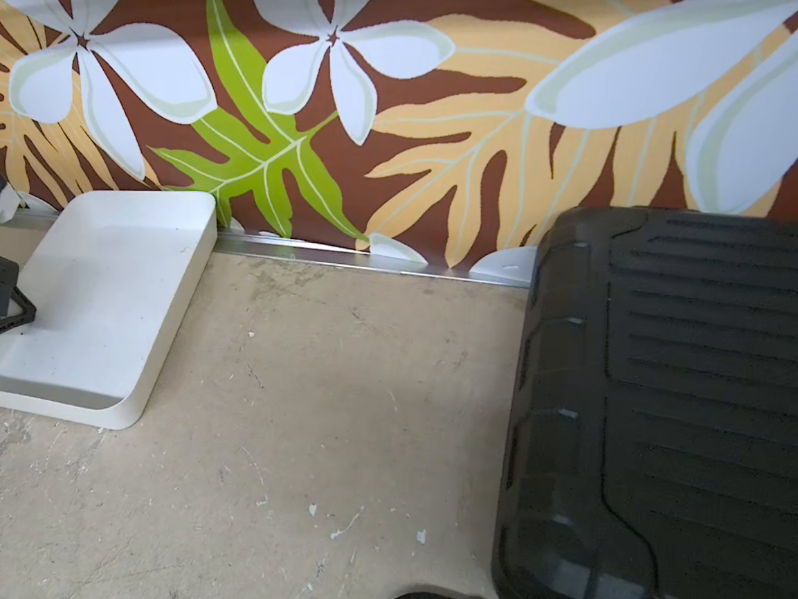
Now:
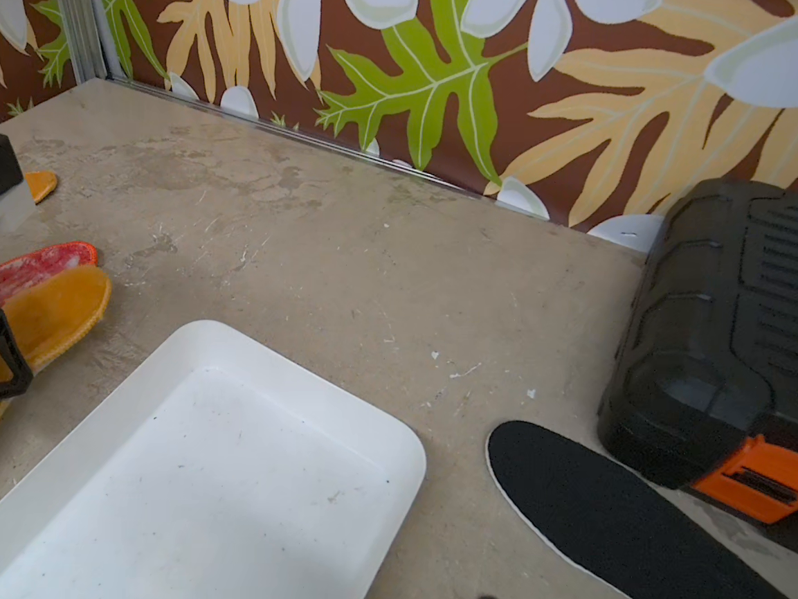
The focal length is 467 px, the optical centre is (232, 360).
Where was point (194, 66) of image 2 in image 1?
[37, 183]
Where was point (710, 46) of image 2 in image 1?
[521, 81]
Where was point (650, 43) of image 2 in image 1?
[460, 88]
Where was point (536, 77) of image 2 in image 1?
[358, 141]
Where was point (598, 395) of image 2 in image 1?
[496, 516]
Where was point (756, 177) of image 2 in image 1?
[614, 201]
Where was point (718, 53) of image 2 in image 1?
[532, 86]
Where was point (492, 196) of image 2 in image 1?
[365, 250]
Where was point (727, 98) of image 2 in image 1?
[558, 127]
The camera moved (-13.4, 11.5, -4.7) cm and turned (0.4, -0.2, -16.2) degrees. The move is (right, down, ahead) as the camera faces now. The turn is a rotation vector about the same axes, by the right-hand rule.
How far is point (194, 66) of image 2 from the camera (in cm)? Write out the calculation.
In image 1: (37, 183)
Lens distortion: small, but non-square pixels can throw off triangulation
Depth by eye: about 67.5 cm
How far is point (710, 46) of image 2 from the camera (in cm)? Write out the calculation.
In image 1: (521, 81)
Lens distortion: small, but non-square pixels can throw off triangulation
Depth by eye: about 36.3 cm
